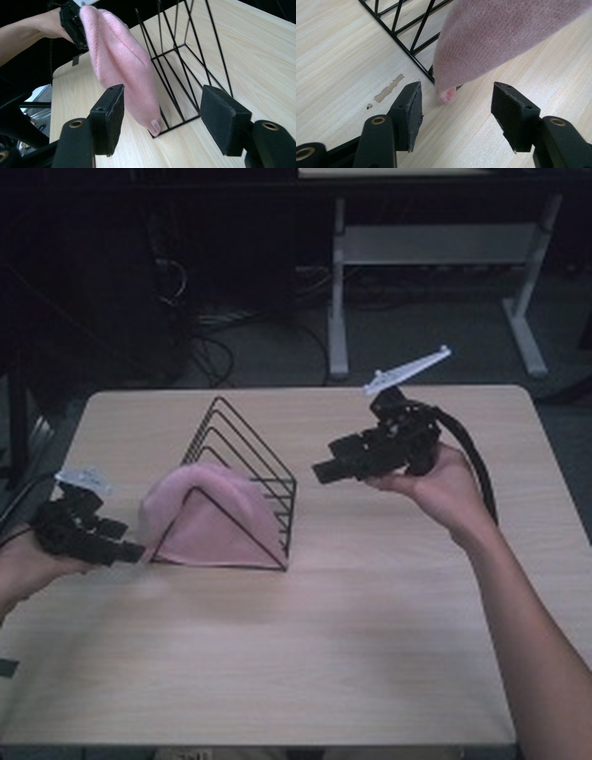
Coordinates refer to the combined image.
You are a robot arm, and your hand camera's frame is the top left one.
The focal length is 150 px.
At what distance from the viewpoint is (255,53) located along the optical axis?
0.316 m

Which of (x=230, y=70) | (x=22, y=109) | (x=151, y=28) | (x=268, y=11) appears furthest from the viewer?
(x=22, y=109)

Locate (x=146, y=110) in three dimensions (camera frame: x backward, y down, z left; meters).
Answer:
(-0.226, 0.040, 0.001)

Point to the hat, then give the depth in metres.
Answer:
(122,65), 0.188 metres

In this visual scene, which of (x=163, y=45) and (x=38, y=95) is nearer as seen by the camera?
(x=163, y=45)

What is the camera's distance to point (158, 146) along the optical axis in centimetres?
26.5

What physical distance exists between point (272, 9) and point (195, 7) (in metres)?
1.109

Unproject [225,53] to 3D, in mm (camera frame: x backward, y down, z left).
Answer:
(-339, -68, -174)

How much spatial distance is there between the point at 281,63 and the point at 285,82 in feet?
0.139

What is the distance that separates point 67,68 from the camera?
1.591 feet

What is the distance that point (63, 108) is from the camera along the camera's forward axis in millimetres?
386

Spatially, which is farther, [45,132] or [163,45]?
[45,132]

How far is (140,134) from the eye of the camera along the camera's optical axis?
287 millimetres

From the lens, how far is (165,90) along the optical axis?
32.9 cm

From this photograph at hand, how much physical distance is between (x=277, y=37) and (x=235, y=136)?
0.366 m

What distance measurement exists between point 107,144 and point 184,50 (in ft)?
1.143

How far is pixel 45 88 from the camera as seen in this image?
150.7 centimetres

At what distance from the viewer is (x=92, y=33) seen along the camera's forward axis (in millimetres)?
170
